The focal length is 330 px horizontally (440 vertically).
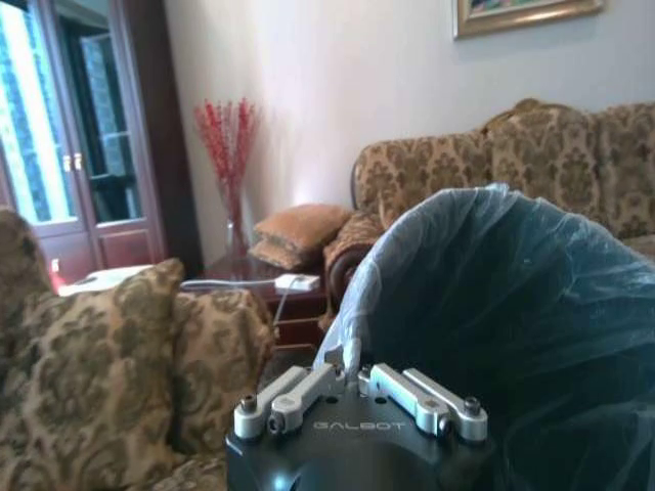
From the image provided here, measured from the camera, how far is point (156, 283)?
87.1 centimetres

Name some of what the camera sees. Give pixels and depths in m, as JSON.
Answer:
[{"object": "bin", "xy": [511, 326], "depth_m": 0.239}]

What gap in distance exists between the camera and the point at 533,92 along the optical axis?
1991 mm

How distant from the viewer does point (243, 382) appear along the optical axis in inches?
33.31

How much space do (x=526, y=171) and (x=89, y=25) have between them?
246.5 centimetres

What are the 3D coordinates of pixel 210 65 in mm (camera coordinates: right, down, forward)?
(-793, -898, 2192)

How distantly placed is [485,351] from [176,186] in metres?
2.202

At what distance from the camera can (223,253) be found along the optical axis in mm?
2348

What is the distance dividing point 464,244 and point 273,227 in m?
1.633

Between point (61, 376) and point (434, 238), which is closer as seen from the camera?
point (434, 238)

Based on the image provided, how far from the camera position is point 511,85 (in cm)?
200.0

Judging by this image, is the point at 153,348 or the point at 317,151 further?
the point at 317,151

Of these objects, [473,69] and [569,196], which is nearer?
[569,196]

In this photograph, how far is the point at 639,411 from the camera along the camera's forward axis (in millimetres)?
202

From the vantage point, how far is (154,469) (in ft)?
2.407

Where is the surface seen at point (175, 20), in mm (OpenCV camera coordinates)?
(-1015, -1112, 2173)

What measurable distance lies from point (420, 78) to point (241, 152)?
46.25 inches

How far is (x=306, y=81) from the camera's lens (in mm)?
2136
